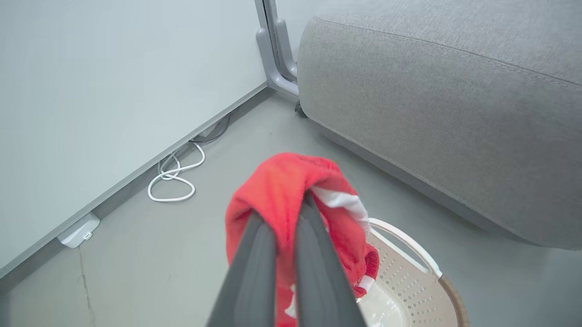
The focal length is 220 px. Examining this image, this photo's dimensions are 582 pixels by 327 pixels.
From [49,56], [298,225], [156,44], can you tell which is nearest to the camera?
[298,225]

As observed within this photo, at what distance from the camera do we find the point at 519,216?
0.291 meters

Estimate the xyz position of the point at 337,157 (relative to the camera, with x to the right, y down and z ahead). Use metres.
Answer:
(0.123, 0.003, 0.601)

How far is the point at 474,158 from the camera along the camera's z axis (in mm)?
294

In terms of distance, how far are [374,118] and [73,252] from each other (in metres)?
0.795

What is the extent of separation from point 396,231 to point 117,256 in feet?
2.046

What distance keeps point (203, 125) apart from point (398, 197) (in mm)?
567

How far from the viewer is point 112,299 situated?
1.511ft

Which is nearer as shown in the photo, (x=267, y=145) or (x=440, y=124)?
(x=440, y=124)

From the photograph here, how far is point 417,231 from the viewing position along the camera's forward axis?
1.484ft

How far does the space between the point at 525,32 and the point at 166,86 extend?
25.66 inches

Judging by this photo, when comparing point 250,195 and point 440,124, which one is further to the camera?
point 440,124

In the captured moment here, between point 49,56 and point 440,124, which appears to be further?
point 49,56

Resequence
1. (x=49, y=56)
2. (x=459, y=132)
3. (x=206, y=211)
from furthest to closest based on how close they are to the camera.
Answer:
(x=206, y=211) → (x=49, y=56) → (x=459, y=132)

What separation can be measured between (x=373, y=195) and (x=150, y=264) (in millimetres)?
539

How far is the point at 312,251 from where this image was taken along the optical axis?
0.201 feet

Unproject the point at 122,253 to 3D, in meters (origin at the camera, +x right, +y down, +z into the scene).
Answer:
(-0.412, 0.237, 0.524)

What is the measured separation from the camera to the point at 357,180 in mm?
550

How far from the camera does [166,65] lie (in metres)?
0.517

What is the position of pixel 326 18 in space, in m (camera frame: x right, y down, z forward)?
(0.063, -0.249, 0.394)

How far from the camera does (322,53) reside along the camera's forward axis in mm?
405

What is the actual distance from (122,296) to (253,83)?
65.2cm

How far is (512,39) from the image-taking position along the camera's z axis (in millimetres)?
239
